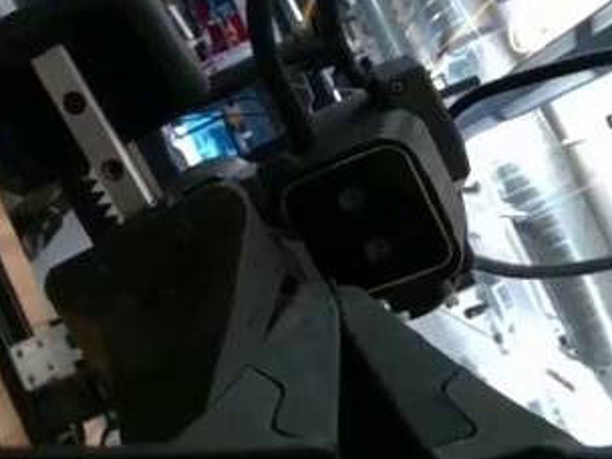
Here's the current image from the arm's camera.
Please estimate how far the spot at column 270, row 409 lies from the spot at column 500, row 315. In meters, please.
4.60 metres

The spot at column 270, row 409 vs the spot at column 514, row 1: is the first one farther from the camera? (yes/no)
No

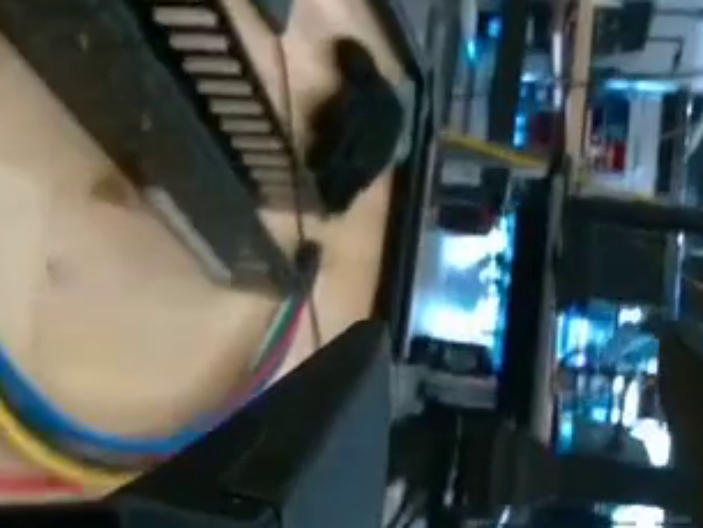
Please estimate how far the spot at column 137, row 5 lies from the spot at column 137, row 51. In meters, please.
0.06 metres

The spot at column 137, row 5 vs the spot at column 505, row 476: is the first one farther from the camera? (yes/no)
No

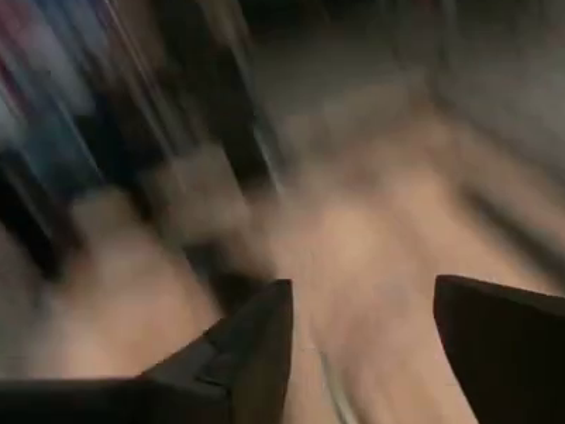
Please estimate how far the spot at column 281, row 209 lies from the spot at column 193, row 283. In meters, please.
0.18 metres

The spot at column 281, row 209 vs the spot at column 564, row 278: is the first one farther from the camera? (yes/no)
Yes

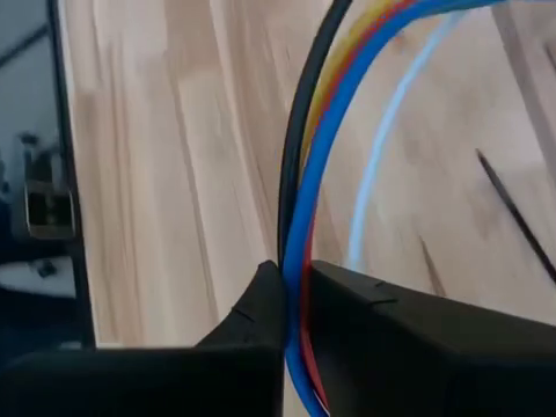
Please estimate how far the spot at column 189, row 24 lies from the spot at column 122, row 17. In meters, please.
0.09 metres

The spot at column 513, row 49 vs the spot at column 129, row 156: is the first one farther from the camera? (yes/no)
No

